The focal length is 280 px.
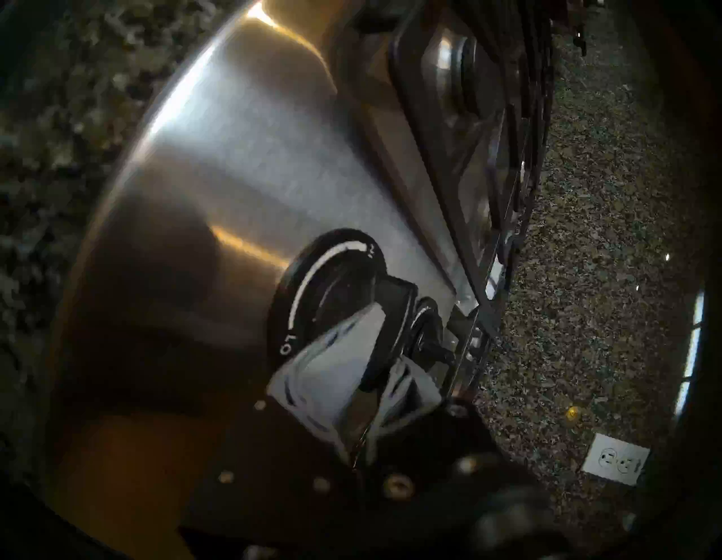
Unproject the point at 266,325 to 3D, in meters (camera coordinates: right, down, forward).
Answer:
(-0.028, 0.015, 0.086)

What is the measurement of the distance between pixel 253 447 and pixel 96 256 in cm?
5.5

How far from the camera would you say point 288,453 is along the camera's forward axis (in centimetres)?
6.0

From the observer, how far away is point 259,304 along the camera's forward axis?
8.2cm

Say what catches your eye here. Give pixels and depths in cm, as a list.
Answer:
- black stove knob (391,308): 11.1 cm

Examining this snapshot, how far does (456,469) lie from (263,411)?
0.169 feet

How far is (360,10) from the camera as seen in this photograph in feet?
0.271

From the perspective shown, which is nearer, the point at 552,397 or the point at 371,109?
the point at 371,109

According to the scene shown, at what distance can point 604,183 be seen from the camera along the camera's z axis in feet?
1.573

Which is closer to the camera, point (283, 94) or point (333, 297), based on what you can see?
point (283, 94)

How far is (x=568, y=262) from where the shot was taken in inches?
18.86

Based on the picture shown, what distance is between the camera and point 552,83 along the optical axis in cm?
53.9

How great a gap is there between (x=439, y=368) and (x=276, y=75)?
0.244 meters

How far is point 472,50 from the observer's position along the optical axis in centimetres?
16.5

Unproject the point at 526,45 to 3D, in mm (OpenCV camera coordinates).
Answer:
(189, -258, 247)

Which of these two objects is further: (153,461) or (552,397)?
(552,397)

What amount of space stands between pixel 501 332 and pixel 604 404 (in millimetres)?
216

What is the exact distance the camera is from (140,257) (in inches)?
2.16
